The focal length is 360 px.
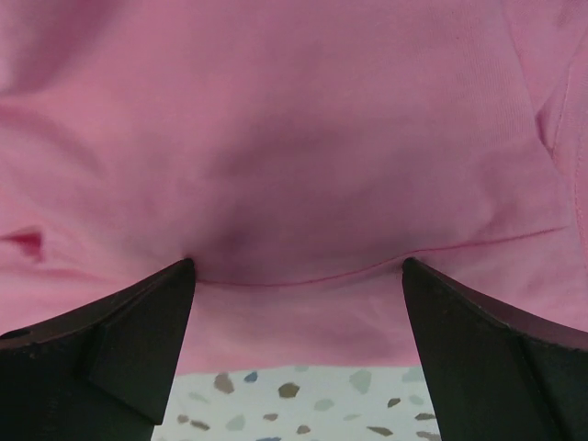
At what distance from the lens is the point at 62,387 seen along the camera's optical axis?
2.64 inches

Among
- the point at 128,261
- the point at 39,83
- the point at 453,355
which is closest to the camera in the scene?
the point at 453,355

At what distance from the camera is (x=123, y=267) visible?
0.512ft

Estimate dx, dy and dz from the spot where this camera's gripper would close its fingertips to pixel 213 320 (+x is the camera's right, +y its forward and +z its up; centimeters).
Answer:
(-4.0, 1.9, -2.6)

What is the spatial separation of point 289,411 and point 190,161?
172 millimetres

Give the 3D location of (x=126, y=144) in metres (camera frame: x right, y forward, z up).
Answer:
(-0.065, 0.133, 0.030)

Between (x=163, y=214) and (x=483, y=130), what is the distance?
124 millimetres

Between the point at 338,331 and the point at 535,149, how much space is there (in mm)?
112

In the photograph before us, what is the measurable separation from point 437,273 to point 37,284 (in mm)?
174

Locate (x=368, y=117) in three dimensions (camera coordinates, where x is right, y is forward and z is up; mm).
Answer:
(23, 123, 37)

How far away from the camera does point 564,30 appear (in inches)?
4.29

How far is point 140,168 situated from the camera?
13.7cm

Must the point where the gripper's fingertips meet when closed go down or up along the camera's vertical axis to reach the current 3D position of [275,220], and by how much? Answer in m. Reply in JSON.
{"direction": "up", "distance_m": 0.020}

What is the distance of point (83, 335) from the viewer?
0.074 metres

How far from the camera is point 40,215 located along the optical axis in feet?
0.479

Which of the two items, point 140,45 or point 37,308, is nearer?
point 140,45

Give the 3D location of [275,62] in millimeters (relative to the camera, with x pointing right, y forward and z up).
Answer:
(-8, 116, 53)

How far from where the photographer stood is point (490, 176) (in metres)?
0.132

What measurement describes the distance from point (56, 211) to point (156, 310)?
2.82 inches

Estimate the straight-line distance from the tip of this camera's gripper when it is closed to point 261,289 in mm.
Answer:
22

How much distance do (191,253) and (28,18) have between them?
95mm

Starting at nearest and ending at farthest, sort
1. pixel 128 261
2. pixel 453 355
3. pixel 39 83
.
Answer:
pixel 453 355, pixel 39 83, pixel 128 261

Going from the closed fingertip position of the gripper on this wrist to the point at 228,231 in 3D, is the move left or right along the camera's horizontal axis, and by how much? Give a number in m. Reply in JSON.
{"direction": "left", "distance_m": 0.028}

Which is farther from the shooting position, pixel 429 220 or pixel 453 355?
pixel 429 220

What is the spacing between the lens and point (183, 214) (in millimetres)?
144

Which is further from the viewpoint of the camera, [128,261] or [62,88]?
[128,261]

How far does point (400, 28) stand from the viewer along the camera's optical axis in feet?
0.361
